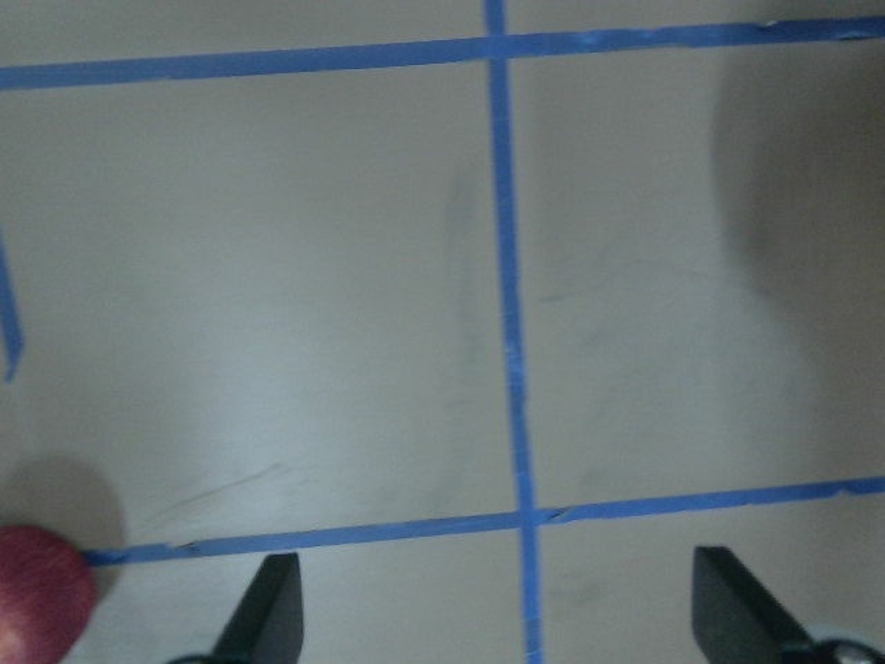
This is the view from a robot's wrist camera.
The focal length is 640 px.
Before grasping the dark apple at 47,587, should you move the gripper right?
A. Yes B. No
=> B. No
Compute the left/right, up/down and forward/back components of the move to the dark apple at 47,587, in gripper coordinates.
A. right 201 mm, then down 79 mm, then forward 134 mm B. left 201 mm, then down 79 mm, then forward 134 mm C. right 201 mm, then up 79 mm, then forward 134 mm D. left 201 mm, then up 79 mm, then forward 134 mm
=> B. left 201 mm, then down 79 mm, then forward 134 mm
